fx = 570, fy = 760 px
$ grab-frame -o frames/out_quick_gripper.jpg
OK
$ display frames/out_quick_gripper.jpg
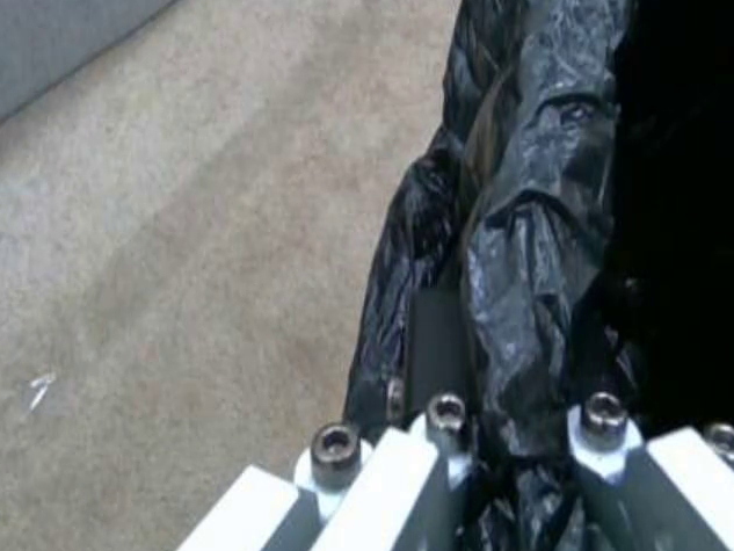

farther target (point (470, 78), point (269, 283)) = point (269, 283)
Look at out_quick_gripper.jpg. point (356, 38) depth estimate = 657 mm
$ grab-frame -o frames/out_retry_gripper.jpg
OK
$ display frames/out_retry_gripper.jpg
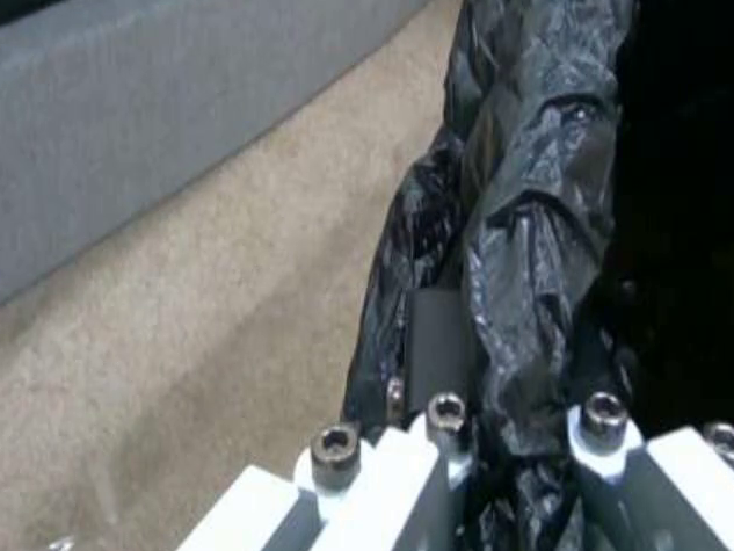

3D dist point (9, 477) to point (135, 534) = 99 mm
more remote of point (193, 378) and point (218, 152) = point (218, 152)
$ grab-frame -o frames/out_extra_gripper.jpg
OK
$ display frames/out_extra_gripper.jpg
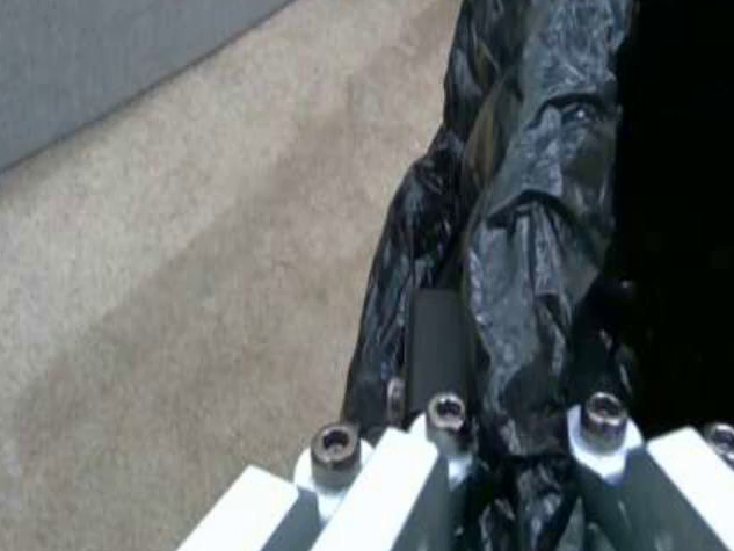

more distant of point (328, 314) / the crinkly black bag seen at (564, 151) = point (328, 314)
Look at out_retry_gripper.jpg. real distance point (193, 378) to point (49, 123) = 191 mm
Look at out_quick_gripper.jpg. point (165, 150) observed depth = 542 mm
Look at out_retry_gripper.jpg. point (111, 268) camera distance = 572 mm
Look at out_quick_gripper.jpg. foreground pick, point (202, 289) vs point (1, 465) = point (1, 465)
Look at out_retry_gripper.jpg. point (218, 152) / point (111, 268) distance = 150 mm
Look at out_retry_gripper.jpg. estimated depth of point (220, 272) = 593 mm
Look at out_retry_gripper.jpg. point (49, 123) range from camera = 476 mm
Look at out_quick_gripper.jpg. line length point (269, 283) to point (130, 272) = 109 mm
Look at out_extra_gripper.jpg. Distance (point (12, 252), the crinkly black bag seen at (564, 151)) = 498 mm
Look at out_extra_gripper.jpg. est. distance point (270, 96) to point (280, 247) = 170 mm
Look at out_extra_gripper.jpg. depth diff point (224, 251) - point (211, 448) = 93 mm
